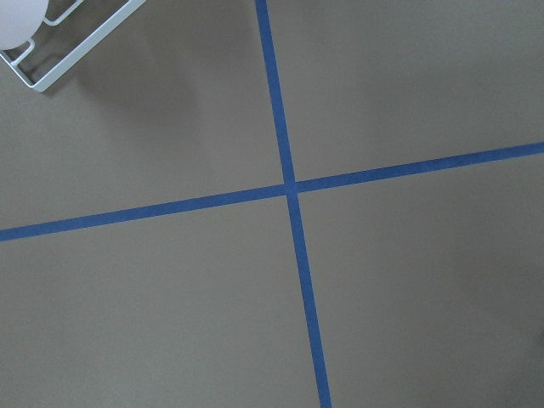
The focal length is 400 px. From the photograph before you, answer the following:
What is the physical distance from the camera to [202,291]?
0.35 m

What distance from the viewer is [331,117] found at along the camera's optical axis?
0.35m

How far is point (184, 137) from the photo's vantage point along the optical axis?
34.9 centimetres

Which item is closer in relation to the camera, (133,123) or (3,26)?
(3,26)

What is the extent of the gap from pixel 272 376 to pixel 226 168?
18.7cm

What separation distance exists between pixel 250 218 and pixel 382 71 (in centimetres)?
17.3

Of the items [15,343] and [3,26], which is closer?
[3,26]

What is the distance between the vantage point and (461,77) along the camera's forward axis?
34.6 centimetres

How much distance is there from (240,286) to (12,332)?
0.686 feet

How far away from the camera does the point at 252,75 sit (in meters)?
0.35

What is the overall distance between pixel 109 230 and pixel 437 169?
29.4cm

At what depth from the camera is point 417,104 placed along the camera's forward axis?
1.136 feet

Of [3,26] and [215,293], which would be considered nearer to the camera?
[3,26]

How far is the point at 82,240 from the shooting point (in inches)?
13.80

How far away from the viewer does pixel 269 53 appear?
34.7cm

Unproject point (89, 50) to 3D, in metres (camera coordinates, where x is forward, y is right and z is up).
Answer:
(0.350, -0.162, 0.138)

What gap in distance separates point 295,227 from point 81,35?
0.836 ft

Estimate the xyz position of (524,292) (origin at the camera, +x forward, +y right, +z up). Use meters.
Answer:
(0.345, 0.221, -0.076)

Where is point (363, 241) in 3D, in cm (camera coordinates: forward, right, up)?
(34.7, 8.0, -3.1)

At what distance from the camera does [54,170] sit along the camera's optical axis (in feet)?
1.15

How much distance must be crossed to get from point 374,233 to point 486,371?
0.16 meters
